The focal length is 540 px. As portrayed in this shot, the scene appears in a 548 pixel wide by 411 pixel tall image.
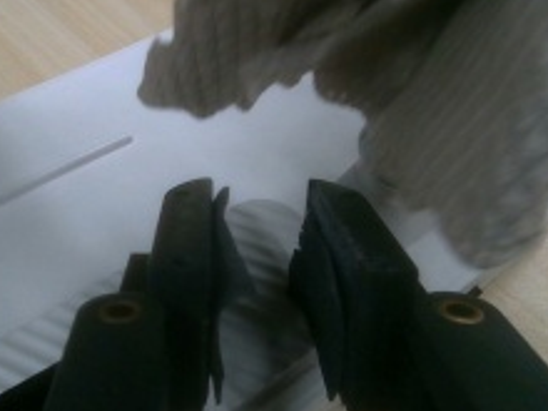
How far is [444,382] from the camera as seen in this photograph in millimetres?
62

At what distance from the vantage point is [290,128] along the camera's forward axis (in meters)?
0.151

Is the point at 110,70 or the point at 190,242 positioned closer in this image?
the point at 190,242

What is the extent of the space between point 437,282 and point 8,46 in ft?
0.555

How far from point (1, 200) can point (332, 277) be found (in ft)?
0.300

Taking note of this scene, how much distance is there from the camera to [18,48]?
0.187m

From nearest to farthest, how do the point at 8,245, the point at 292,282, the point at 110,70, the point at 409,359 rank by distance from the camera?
the point at 409,359 < the point at 292,282 < the point at 8,245 < the point at 110,70

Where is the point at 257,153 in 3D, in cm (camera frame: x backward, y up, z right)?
(-14.5, 1.4, -0.5)

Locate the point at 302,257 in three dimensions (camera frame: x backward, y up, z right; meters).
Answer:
(-0.094, -0.009, 0.005)

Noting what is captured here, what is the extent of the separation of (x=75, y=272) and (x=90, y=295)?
0.012 meters

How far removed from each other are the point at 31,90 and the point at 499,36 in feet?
0.428

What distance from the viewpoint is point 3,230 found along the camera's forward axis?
124 mm

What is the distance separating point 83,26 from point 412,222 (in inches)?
5.85

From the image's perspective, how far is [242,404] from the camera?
103 mm

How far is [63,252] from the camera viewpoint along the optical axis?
0.121 metres

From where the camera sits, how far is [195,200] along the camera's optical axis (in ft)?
0.300

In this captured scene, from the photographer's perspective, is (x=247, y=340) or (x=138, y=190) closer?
(x=247, y=340)

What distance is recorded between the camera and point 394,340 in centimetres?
7.5

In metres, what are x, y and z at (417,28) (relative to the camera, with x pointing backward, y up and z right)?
(-0.090, 0.029, 0.023)

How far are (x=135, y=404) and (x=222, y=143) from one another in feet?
0.328

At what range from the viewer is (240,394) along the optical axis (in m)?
0.103

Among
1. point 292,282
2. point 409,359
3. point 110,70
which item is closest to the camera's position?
point 409,359
